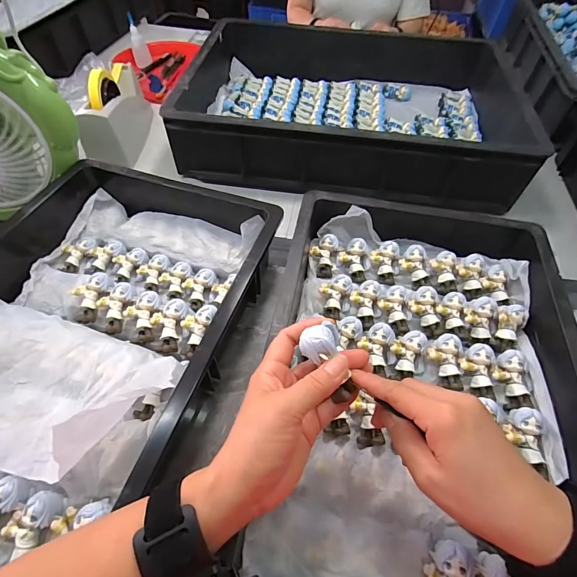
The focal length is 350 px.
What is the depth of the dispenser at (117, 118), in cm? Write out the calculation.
Edges: (115, 63), (116, 165)
Physical span: about 19.1 cm
Span in pixels = sqrt((116 - 115)^2 + (165 - 63)^2) = 102 px
Depth = focal length * physical span / span in pixels = 350 * 19.1 / 102 = 65.5 cm
